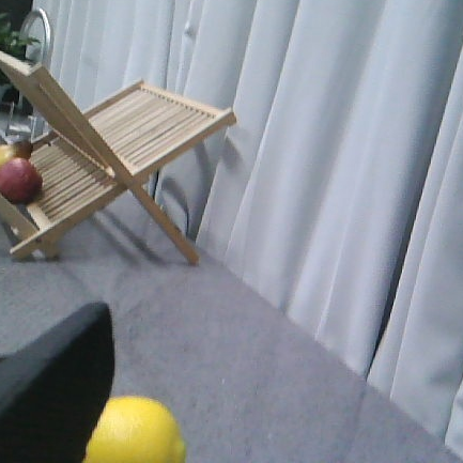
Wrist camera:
Input: What planar nudge makes the fingers point straight at the lemon (centimetres)?
Output: 11.1 left, then 19.7 down
Input: how far do I still have to push forward to be even with the lemon
Answer in centimetres. Digits only.
Output: 17.4
